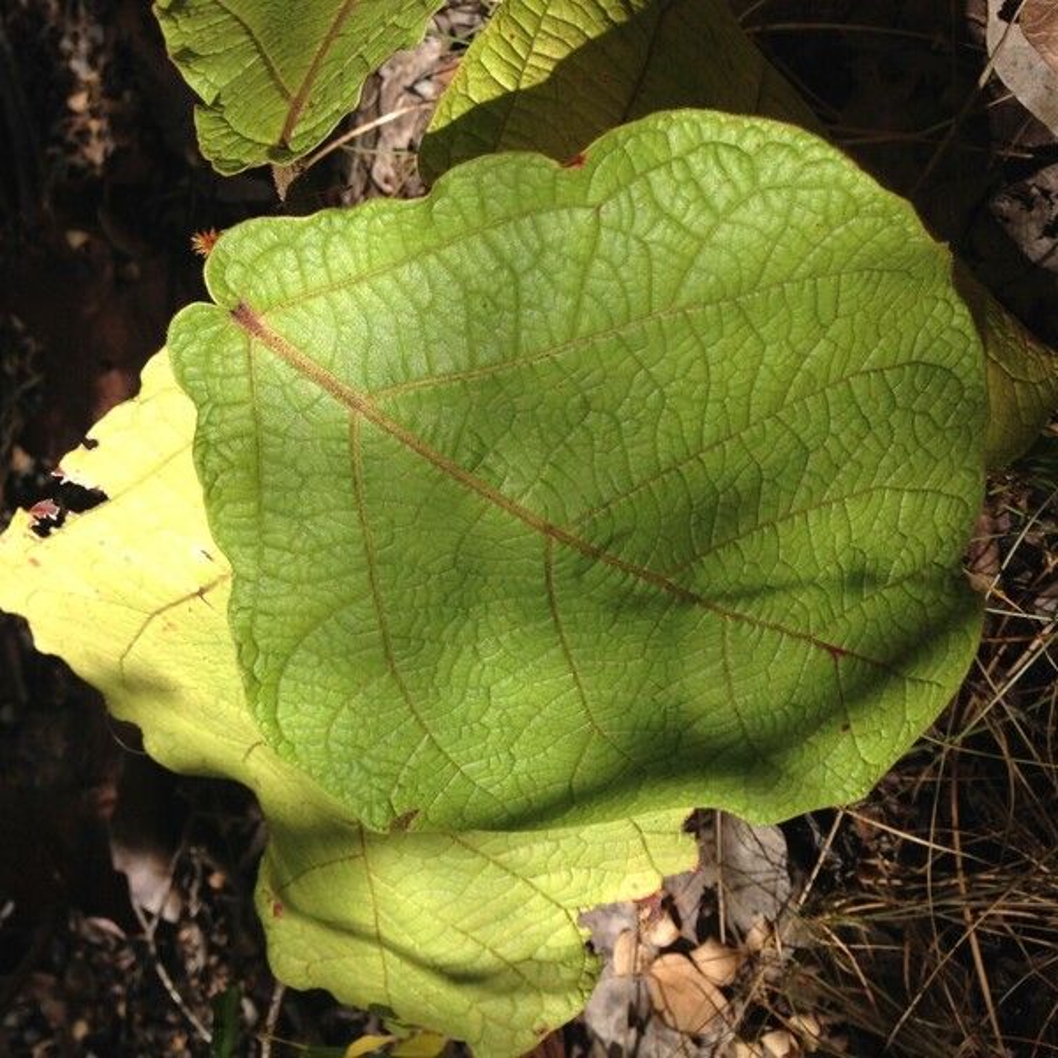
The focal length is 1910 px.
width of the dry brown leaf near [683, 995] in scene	1.6 centimetres
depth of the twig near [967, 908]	49.8 centimetres
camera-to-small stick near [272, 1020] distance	59.2 centimetres
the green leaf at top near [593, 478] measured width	15.0 centimetres
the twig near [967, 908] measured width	0.2 centimetres
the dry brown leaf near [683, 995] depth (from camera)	54.7 centimetres
